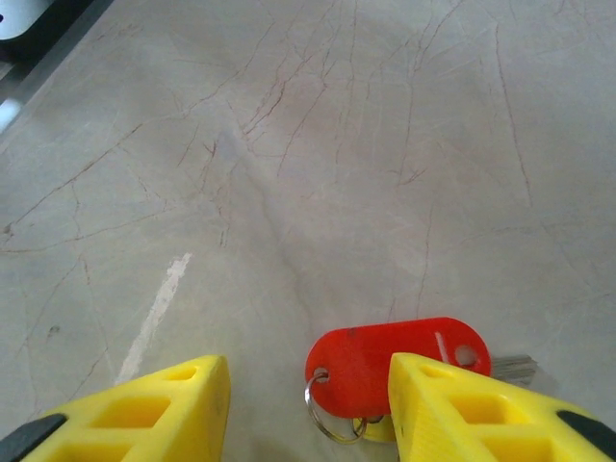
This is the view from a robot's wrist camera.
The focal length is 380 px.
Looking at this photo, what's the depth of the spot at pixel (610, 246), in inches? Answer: 4.7 inches.
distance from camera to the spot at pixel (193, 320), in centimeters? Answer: 10.5 centimeters.
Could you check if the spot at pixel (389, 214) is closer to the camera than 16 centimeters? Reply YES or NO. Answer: YES.
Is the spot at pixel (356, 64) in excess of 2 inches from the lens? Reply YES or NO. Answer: YES.
